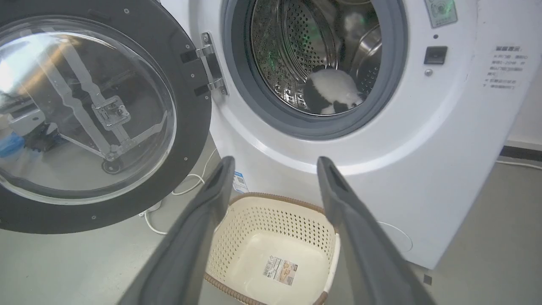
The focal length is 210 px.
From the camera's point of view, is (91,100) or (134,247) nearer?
(91,100)

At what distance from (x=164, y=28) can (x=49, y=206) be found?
37.3cm

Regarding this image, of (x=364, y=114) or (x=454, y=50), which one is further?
(x=364, y=114)

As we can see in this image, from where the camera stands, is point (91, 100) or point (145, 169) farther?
point (145, 169)

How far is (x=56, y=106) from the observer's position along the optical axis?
0.301 metres

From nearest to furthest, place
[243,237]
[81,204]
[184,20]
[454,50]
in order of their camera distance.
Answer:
[454,50], [81,204], [184,20], [243,237]

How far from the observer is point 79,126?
0.328 meters

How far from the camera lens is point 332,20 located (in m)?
0.627

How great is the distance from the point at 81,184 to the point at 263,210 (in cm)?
41.0

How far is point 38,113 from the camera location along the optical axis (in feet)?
0.956

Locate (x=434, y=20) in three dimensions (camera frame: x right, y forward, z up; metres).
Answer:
(0.196, 0.235, 0.155)

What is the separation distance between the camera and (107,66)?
0.322 meters

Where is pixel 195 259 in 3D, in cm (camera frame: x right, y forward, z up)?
(-2.2, 6.2, -3.3)

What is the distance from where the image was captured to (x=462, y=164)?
288 mm

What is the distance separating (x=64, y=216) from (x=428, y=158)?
2.060ft

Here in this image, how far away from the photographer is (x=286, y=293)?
0.491 m

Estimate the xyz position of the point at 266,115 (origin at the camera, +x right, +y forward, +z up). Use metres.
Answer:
(-0.008, 0.487, 0.084)

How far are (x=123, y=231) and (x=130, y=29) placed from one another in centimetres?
73.4

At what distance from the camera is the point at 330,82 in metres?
0.575

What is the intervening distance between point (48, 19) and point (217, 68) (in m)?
0.282

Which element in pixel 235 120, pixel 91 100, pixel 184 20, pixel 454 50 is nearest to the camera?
pixel 454 50

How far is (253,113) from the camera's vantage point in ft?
1.664

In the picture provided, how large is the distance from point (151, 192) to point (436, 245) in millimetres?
600
